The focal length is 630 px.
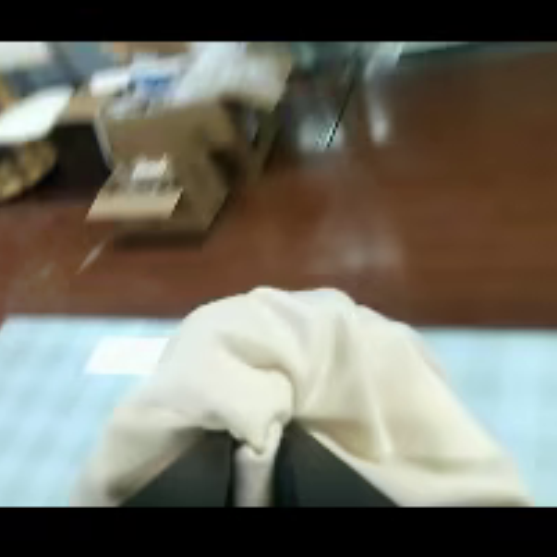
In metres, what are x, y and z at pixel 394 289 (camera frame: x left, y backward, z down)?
(-0.147, -0.813, 0.014)

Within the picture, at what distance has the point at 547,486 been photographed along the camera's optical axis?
1.901 ft

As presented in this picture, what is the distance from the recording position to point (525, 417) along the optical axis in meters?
0.64

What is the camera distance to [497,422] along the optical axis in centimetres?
64.0

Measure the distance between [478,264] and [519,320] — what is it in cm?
10.0

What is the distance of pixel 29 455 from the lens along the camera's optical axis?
797 millimetres

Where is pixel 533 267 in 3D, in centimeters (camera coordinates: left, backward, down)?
(-30.0, -76.5, -1.3)

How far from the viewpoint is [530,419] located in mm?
631

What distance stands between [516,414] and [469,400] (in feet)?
0.16

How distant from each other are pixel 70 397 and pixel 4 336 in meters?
0.22

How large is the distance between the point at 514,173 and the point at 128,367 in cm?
58.9

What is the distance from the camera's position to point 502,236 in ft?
2.67

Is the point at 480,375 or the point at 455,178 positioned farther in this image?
the point at 455,178

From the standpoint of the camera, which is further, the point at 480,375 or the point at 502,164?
the point at 502,164

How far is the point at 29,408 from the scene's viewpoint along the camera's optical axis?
85.8cm

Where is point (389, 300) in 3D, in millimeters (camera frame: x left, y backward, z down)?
(-139, -807, 28)

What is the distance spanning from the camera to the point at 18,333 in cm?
98.2

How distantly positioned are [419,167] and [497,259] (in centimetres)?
23.4

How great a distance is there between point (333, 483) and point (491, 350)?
1.977 feet

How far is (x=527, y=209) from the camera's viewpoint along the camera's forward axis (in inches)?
32.90

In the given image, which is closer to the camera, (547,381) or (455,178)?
(547,381)
